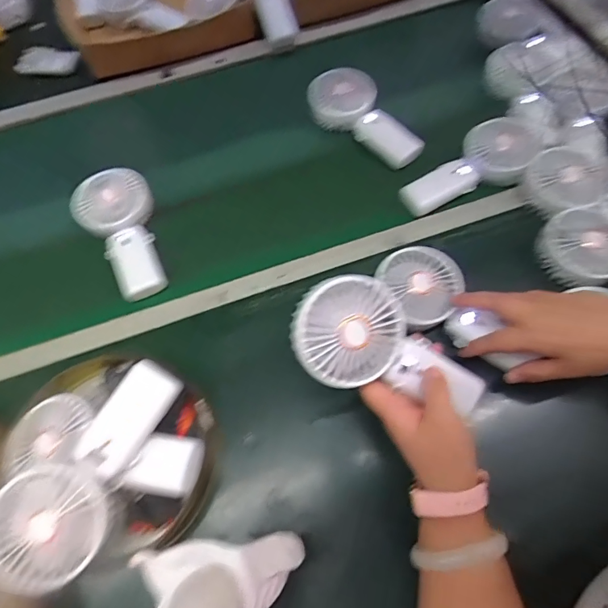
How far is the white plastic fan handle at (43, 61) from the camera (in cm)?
73.6
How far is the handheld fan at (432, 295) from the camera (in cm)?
45.3
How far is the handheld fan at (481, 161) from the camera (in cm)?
54.8
